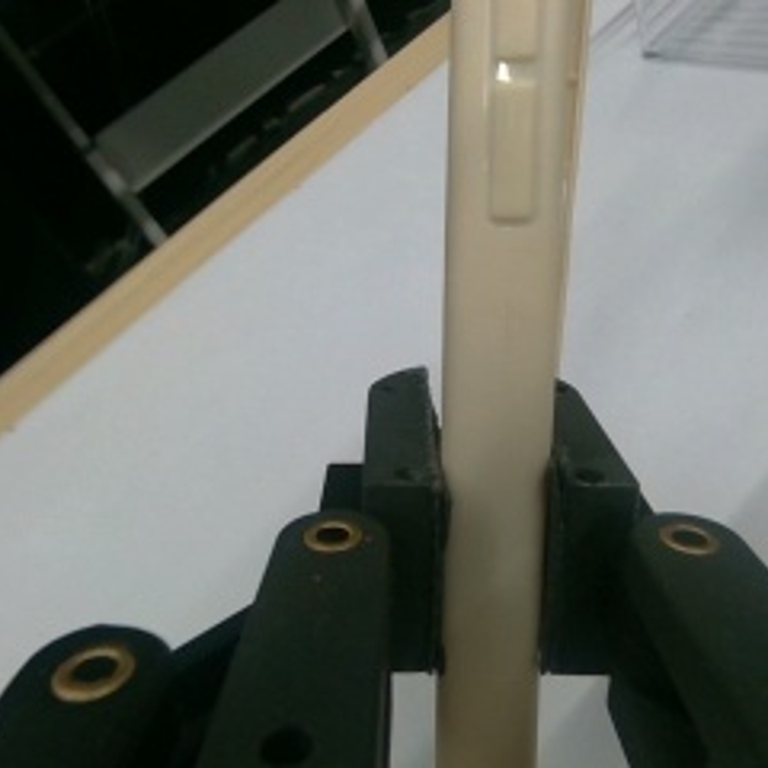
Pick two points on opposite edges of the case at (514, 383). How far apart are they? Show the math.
Real size ≈ 1.3 cm
Endpoints: (442, 380), (554, 386)
Size in pixels = sqrt((554 - 442)^2 + (386 - 380)^2) = 112 px
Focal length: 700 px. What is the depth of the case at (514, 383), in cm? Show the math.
Depth = focal length * real size / size in pixels = 700 * 1.3 / 112 = 8.1 cm
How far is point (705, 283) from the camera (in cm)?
24.9
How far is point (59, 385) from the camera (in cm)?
37.2
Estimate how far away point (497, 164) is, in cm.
7.3
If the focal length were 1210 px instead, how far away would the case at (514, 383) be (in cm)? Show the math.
Depth = focal length * real size / size in pixels = 1210 * 1.3 / 112 = 14.0 cm
